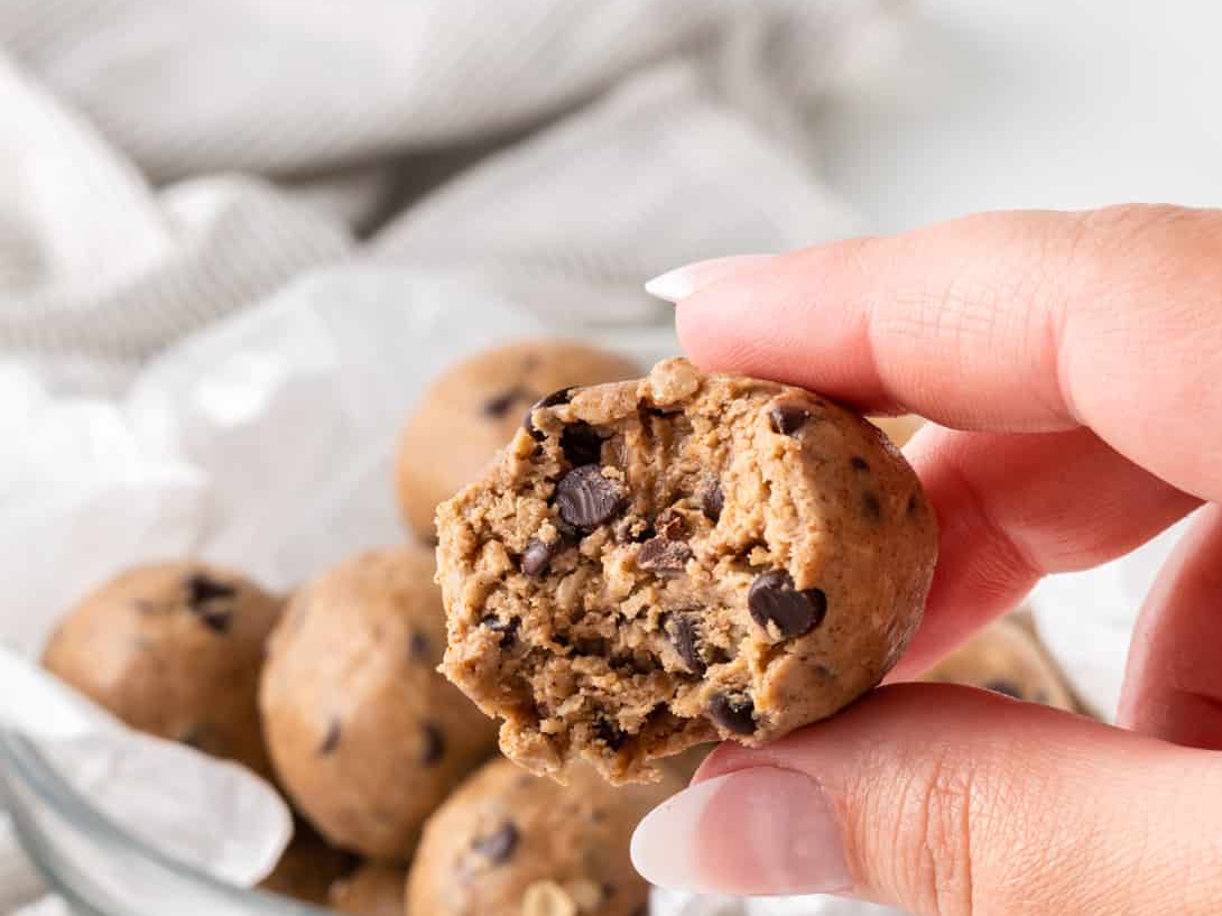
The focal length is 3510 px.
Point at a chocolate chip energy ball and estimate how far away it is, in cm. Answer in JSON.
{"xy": [678, 570], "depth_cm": 25.4}
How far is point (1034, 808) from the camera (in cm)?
24.5
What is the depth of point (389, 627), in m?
0.328
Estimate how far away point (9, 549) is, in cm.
36.6
